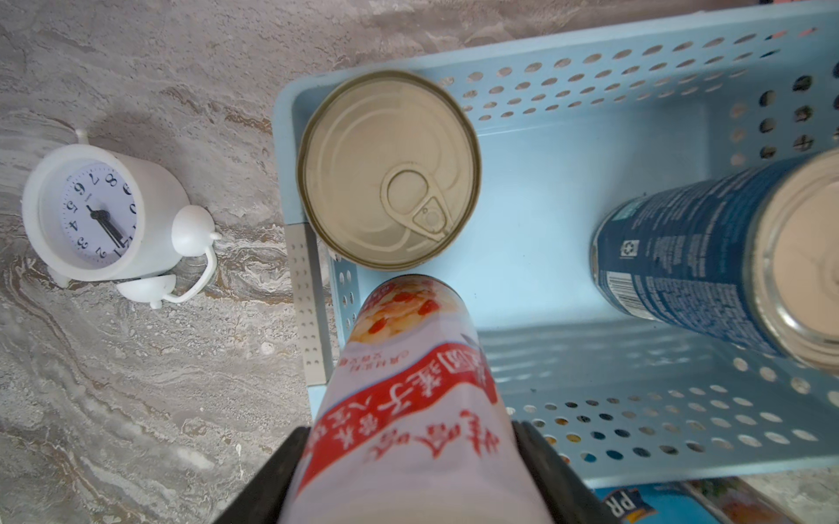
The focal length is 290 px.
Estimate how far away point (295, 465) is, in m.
0.065
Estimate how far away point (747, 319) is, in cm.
12.0
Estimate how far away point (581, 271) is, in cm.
22.4
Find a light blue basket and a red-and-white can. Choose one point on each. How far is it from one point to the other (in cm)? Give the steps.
Light blue basket: pixel (616, 113), depth: about 21.2 cm
Red-and-white can: pixel (412, 453), depth: about 5.9 cm
Gap across the image: about 20.3 cm
Depth gap = 21.2 - 5.9 = 15.3 cm
Straight-line distance = sqrt(gap across the image^2 + depth gap^2) = sqrt(20.3^2 + 15.3^2) = 25.4 cm
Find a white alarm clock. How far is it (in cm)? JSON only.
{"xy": [112, 222], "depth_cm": 20.8}
